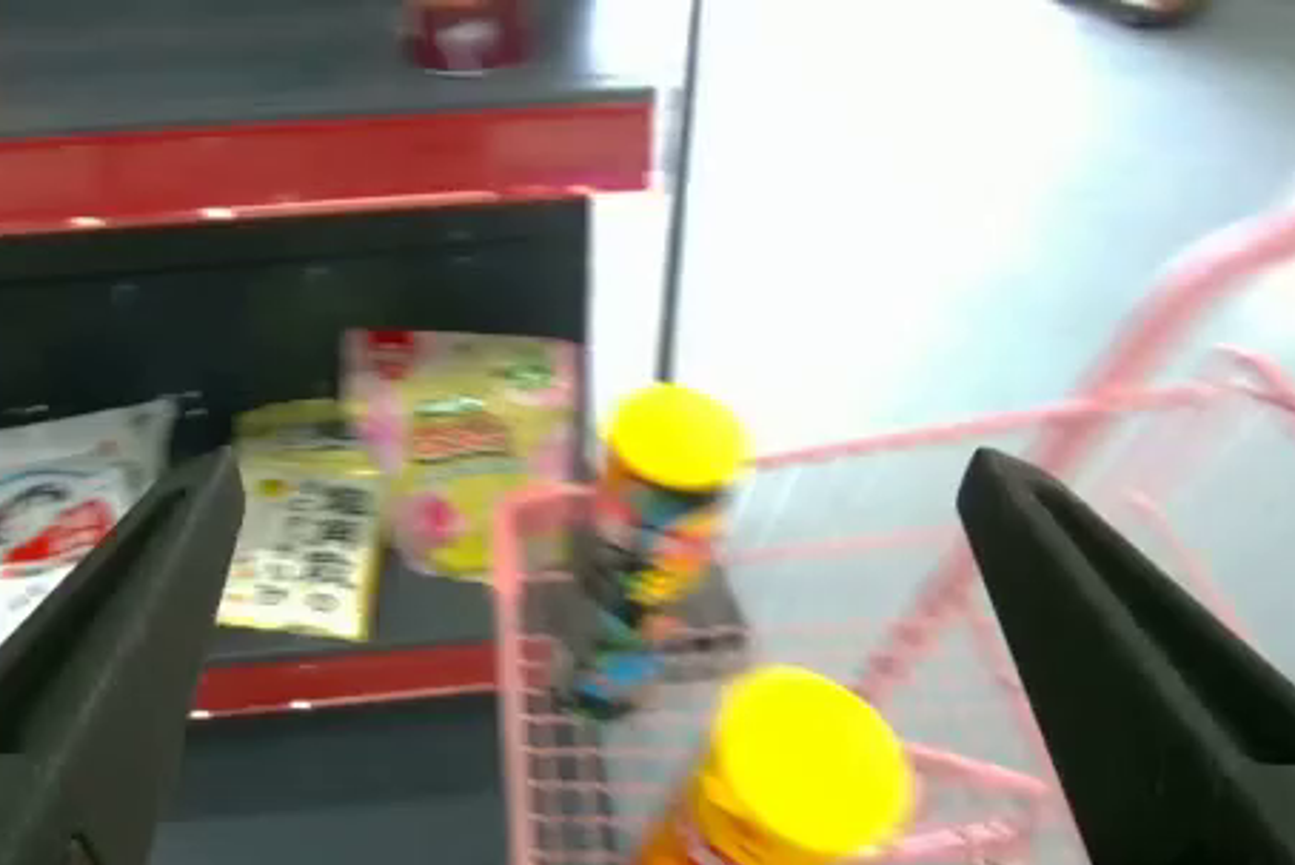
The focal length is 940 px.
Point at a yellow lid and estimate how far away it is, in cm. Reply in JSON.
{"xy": [677, 432], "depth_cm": 43.9}
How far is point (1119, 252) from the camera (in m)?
2.064
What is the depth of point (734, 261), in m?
2.062
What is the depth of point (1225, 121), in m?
2.536
